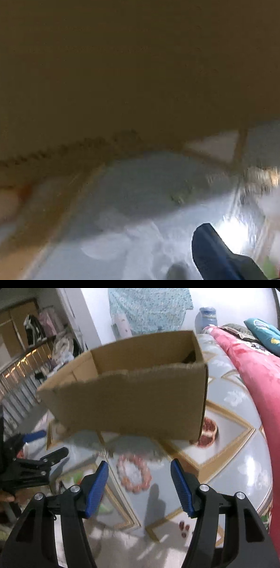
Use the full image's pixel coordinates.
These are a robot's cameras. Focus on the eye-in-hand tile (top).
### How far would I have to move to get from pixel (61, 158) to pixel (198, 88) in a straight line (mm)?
80 millimetres

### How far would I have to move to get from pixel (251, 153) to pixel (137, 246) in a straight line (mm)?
96 millimetres

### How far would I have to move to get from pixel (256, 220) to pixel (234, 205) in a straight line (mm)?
15 millimetres

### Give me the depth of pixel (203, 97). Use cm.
15.2 centimetres

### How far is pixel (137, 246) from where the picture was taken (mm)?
130 millimetres

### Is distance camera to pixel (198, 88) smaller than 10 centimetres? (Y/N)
N

